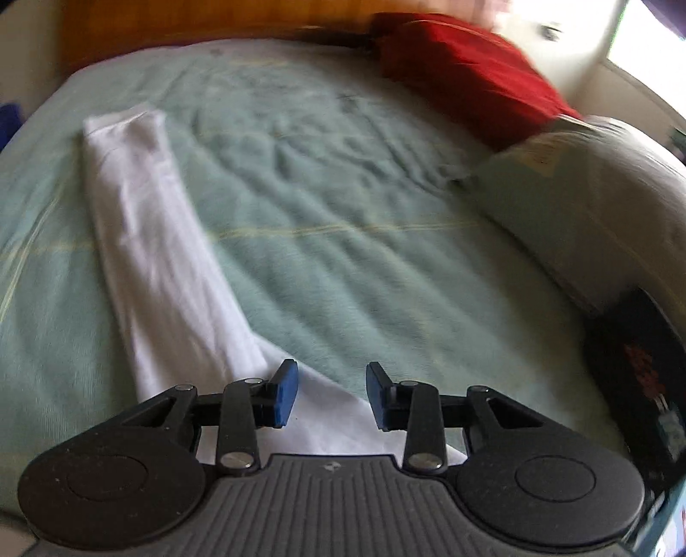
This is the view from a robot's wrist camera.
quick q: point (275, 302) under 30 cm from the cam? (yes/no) Yes.
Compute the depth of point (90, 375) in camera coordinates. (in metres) About 0.138 m.
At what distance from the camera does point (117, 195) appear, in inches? About 7.4 in.
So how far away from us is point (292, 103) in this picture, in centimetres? About 39.3 cm.
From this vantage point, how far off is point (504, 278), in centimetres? About 26.6 cm.
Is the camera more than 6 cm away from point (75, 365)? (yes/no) Yes.
